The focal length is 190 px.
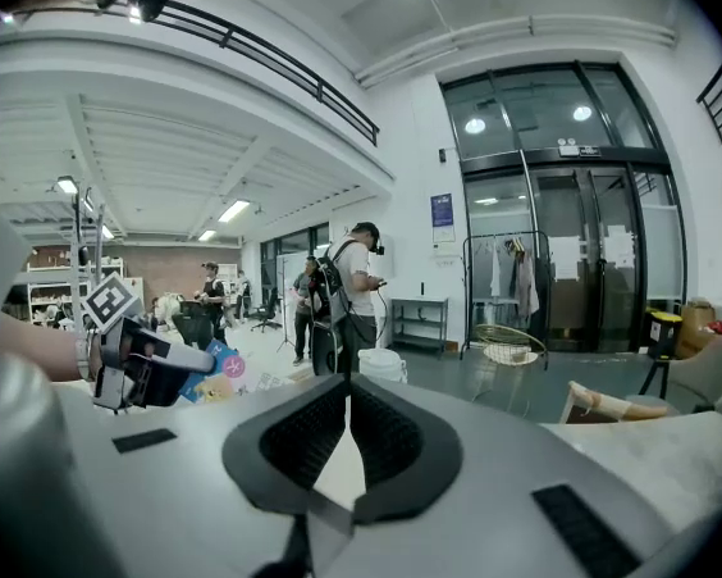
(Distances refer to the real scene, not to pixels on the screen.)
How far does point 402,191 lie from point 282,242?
3216 millimetres

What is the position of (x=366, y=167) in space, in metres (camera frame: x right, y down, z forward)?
(0.087, -1.569, 2.245)

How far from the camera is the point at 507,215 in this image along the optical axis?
215.5cm

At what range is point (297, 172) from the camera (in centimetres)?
244.4

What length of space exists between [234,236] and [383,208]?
4470 millimetres

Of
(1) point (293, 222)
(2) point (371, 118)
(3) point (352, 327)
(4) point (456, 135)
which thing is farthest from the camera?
(1) point (293, 222)

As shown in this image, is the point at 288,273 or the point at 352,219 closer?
the point at 352,219

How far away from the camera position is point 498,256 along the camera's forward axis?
2.14 metres

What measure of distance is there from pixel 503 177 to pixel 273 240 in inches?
191.61

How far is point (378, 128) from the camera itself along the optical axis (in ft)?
9.10

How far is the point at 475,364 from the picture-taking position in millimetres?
2015

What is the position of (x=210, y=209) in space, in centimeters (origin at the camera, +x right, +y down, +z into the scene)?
(-274.8, -145.0, 281.5)

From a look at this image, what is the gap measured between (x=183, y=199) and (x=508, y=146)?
211.13 inches

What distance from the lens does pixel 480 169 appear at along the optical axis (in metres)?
2.21

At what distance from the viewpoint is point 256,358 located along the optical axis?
283.5cm

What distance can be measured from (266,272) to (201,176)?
2814 mm

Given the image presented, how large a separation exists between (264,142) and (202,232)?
3720mm

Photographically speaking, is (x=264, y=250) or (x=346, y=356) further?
(x=264, y=250)

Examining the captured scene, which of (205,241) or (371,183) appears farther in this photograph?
(205,241)

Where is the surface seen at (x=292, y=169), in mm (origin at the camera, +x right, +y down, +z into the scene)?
(-950, -1675, 2352)

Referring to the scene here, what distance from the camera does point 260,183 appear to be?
103.88 inches

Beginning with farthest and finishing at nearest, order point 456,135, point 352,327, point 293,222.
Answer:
point 293,222 → point 456,135 → point 352,327

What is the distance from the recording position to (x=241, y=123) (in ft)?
3.79
